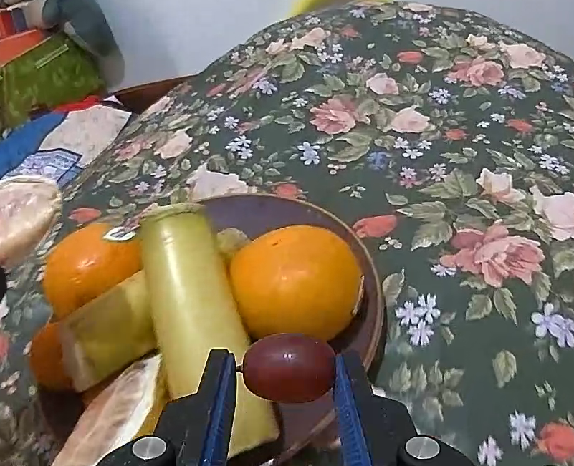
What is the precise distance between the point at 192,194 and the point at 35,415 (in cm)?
19.5

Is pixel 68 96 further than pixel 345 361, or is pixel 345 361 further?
pixel 68 96

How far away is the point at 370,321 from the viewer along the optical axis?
0.20 meters

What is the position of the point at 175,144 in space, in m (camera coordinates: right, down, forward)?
(-0.121, -0.097, 0.467)

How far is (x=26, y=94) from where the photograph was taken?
1289 millimetres

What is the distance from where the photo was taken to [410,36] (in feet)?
1.57

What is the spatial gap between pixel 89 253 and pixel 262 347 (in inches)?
5.44

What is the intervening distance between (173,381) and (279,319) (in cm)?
4.9

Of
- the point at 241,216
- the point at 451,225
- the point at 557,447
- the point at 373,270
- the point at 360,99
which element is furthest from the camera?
the point at 360,99

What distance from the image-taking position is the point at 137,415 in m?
0.15

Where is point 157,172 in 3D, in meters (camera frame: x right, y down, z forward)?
(-0.132, -0.063, 0.439)

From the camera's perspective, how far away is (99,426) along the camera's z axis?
151mm

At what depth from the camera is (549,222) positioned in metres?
0.25

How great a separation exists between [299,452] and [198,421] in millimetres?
95

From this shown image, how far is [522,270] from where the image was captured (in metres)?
0.21

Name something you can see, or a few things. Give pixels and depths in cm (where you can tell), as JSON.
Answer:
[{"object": "red grape", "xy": [289, 368], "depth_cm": 11.3}, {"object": "pale yellow-green peeled fruit", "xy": [195, 306], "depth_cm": 16.6}, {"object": "green floral bedspread", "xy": [506, 183], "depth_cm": 28.1}, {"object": "dark plate", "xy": [367, 277]}]

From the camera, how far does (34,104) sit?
4.325ft

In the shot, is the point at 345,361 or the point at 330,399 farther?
the point at 330,399
